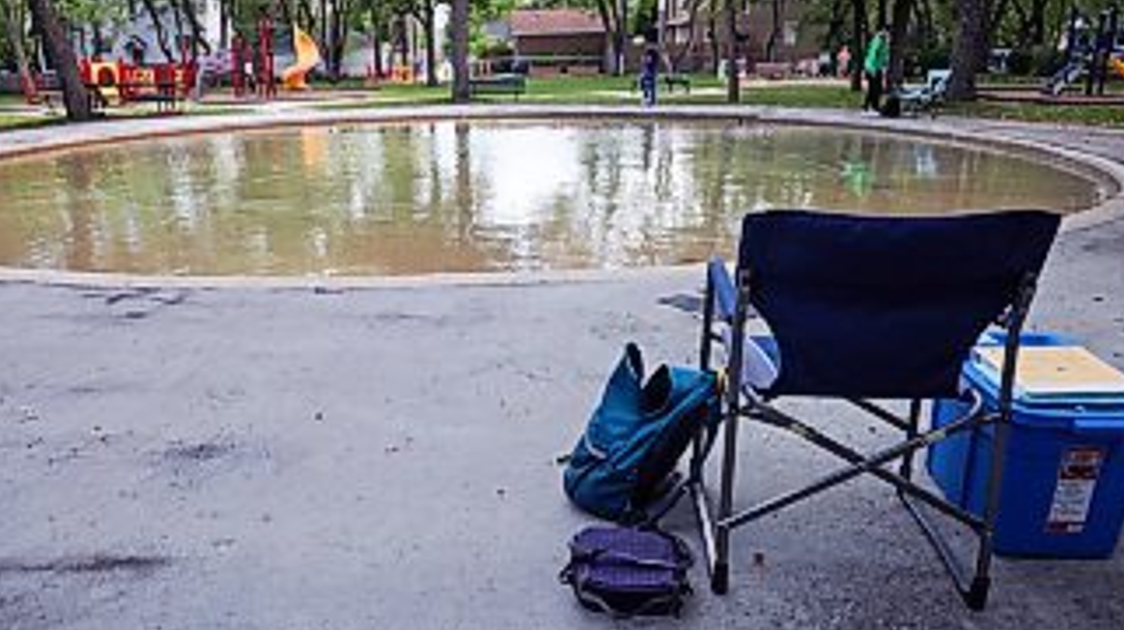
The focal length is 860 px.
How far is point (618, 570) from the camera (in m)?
2.285
